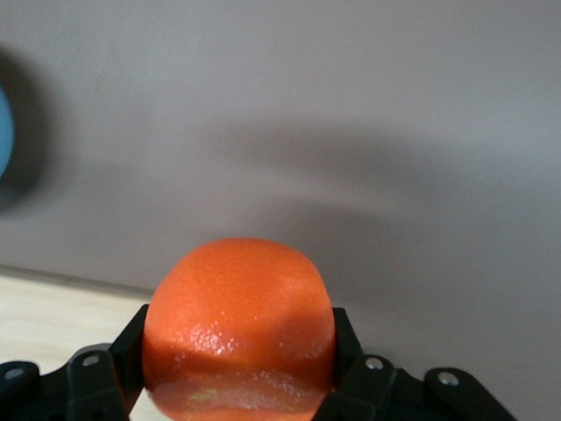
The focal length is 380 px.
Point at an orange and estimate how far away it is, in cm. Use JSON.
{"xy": [239, 344], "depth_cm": 11.9}
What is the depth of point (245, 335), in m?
0.120
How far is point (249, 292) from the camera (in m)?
0.126
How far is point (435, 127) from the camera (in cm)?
28.3
